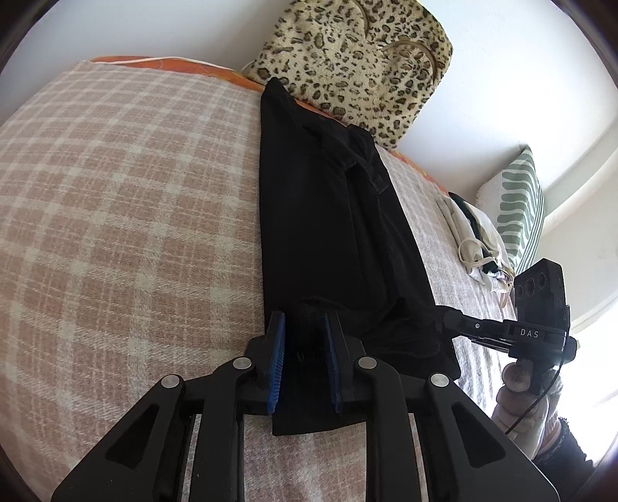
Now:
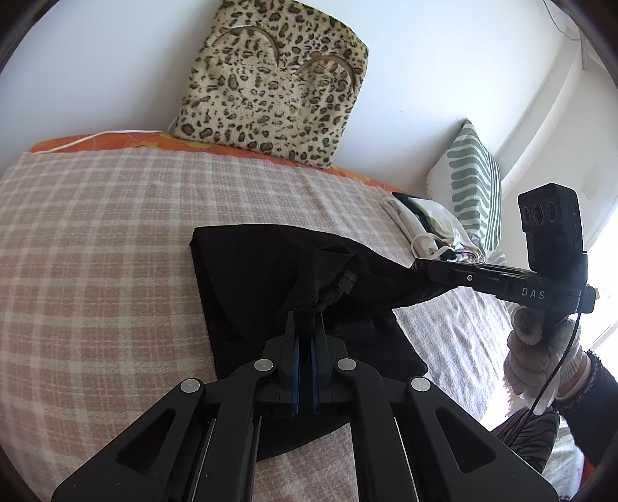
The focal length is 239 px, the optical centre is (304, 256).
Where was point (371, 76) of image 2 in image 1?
[449, 77]
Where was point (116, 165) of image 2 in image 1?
[183, 84]
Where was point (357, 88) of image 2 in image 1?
[437, 82]
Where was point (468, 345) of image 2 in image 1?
[490, 362]
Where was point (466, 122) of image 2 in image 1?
[526, 149]
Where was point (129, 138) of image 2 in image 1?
[200, 68]
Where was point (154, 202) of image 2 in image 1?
[220, 123]
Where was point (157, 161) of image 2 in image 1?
[228, 92]
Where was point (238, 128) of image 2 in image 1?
[315, 85]
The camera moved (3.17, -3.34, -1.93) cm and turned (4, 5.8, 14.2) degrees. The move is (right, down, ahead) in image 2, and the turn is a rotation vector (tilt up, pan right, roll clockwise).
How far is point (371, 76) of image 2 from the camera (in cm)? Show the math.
In image 1: (449, 77)
Lens distortion: too large to triangulate
Estimated depth: about 44.6 cm
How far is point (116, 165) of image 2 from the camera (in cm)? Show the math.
In image 1: (183, 84)
Lens distortion: too large to triangulate
Estimated depth: about 22.7 cm
